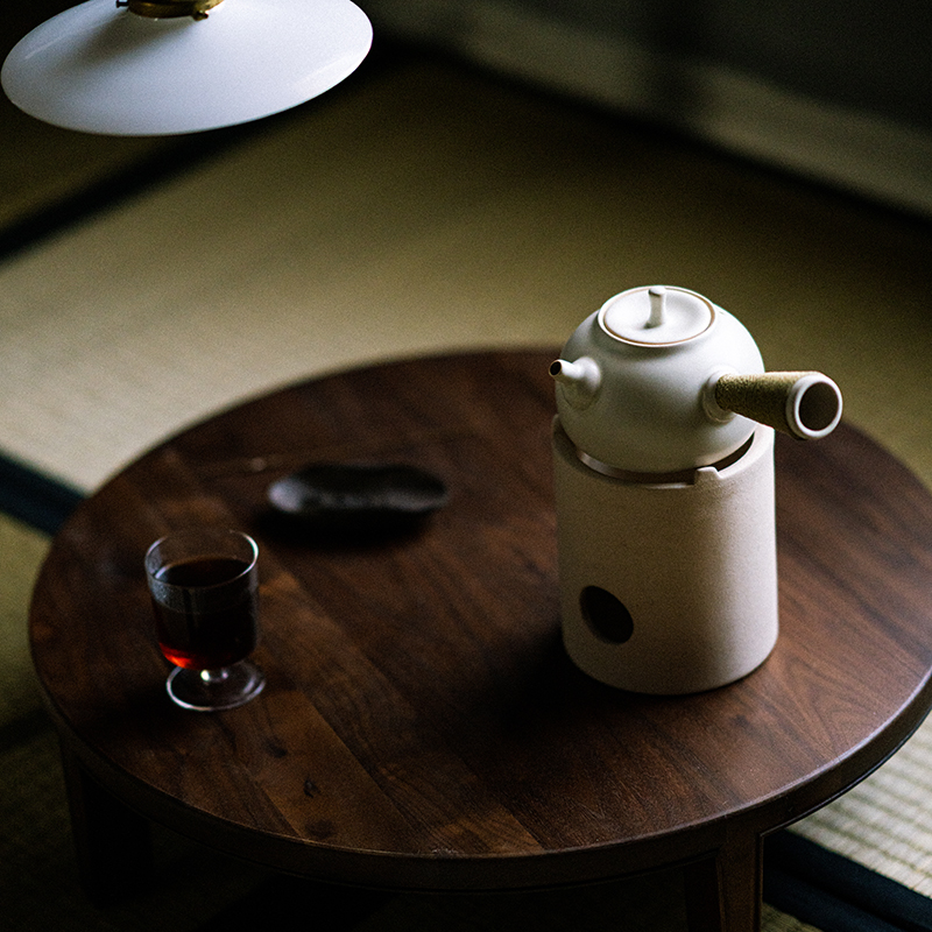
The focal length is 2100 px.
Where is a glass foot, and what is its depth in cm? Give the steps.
Position in the image: (216, 686)
Edge pixels: (168, 691), (265, 682)
Span in the image = √((265 - 168)² + (691 - 682)²) = 97 px
True span ≈ 5.4 cm
Depth = focal length × true span / span in the image = 2100 × 5.4 / 97 = 116.9 cm
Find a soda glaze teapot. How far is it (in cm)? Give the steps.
Position in the image: (676, 386)
Edge pixels: (550, 372), (839, 402)
Span in the image = √((839 - 550)² + (402 - 372)²) = 291 px
True span ≈ 14.9 cm
Depth = focal length × true span / span in the image = 2100 × 14.9 / 291 = 107.5 cm
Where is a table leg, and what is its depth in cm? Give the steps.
Position in the image: (105, 837)
Edge pixels: (63, 743), (127, 894)
Span in the image = √((127 - 63)² + (894 - 743)²) = 164 px
True span ≈ 10.0 cm
Depth = focal length × true span / span in the image = 2100 × 10.0 / 164 = 128.0 cm
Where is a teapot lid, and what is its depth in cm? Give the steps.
Position in the image: (656, 316)
Edge pixels: (599, 317), (714, 313)
Span in the image = √((714 - 599)² + (317 - 313)²) = 115 px
True span ≈ 6.0 cm
Depth = focal length × true span / span in the image = 2100 × 6.0 / 115 = 109.6 cm
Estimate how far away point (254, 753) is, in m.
1.124
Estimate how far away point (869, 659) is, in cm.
115.7
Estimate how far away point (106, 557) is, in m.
1.293
